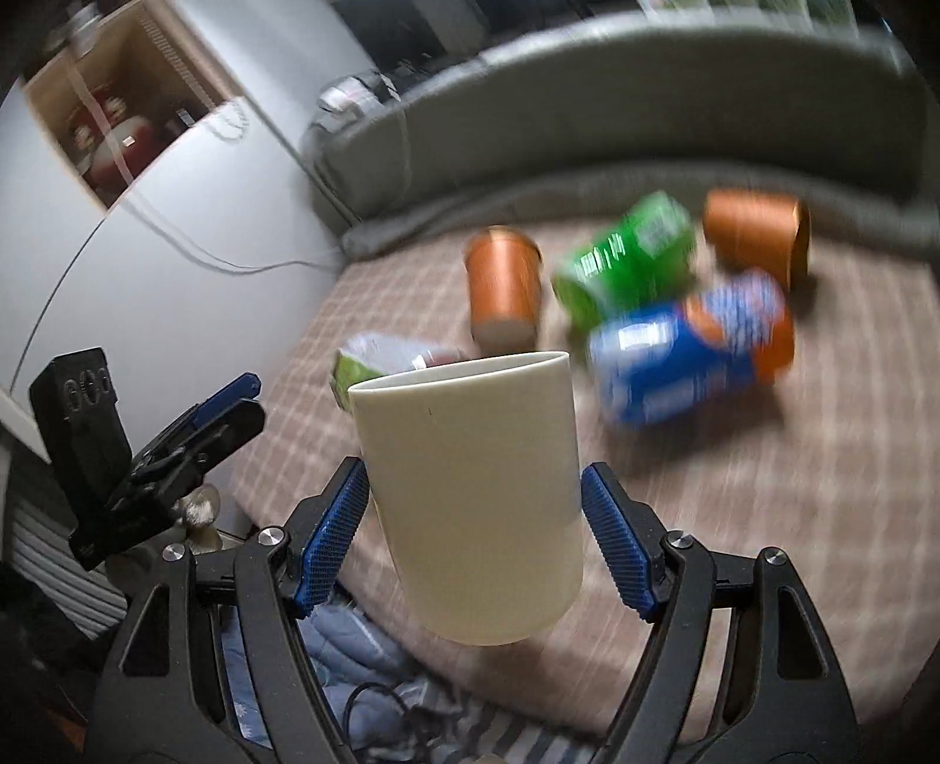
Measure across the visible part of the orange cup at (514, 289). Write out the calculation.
Actual size ~ 6.2 cm
Endpoints: (467, 293), (542, 287)
Apparent size = sqrt((542 - 467)**2 + (293 - 287)**2) = 75 px
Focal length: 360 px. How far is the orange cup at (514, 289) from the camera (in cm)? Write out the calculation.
Depth = focal length * actual size / apparent size = 360 * 6.2 / 75 = 29.8 cm
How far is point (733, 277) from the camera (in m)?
0.232
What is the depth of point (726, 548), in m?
0.144
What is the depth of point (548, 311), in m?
0.310
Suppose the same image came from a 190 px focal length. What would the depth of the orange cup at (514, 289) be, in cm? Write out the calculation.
Depth = focal length * actual size / apparent size = 190 * 6.2 / 75 = 15.7 cm
